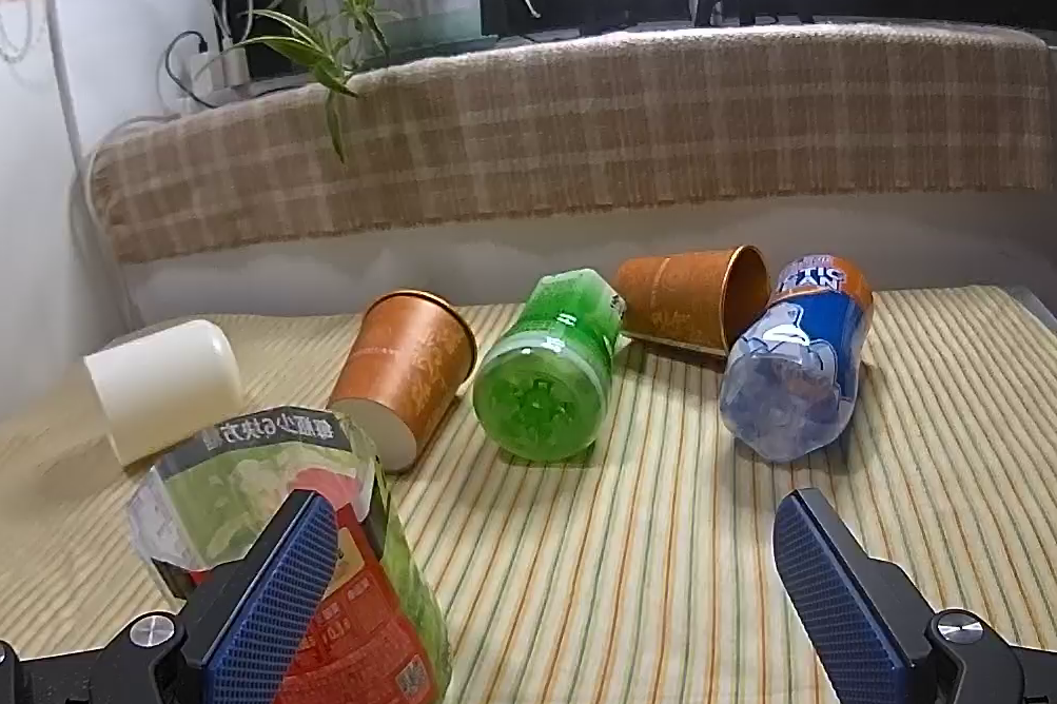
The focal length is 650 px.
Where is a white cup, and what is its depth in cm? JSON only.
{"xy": [173, 384], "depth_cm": 35.0}
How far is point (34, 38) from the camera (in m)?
0.476
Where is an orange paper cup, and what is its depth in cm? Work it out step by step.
Location: (412, 355)
Edge pixels: (352, 347), (449, 406)
Span in the image = √((449 - 352)² + (406 - 347)²) = 114 px
Actual span ≈ 6.0 cm
Depth = focal length · actual span / span in the image = 650 · 6.0 / 114 = 34.2 cm
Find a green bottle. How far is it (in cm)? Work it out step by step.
Location: (542, 384)
Edge pixels: (491, 347), (612, 378)
Span in the image = √((612 - 491)² + (378 - 347)²) = 125 px
Actual span ≈ 5.8 cm
Depth = focal length · actual span / span in the image = 650 · 5.8 / 125 = 30.2 cm
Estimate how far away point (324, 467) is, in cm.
17.7
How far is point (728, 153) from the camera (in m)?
0.467
